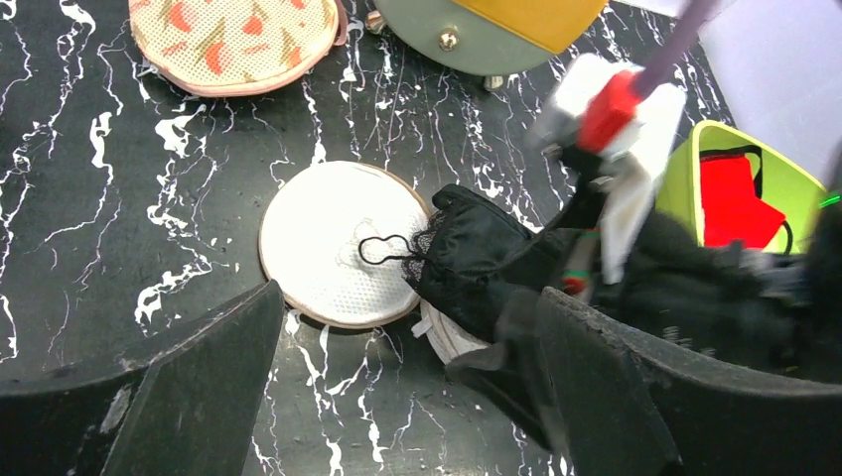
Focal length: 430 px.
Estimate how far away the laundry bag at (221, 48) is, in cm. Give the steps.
Actual span ≈ 15.7 cm
Edge pixels: (140, 48), (330, 48)
Apparent span = 330 − 140 = 190 px
Distance from the camera = focal length × actual span / apparent span = 430 × 15.7 / 190 = 35.5 cm
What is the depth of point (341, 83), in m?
0.453
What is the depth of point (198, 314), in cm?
32.6
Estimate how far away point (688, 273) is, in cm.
17.5
